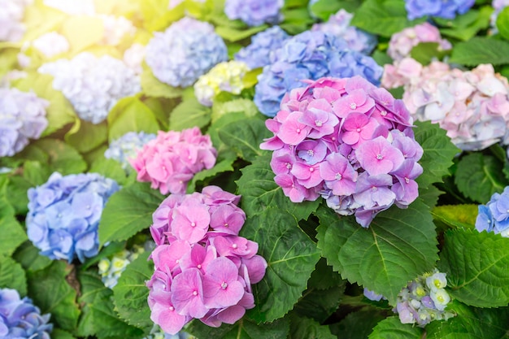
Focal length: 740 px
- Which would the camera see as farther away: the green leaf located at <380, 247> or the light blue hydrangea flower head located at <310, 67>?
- the light blue hydrangea flower head
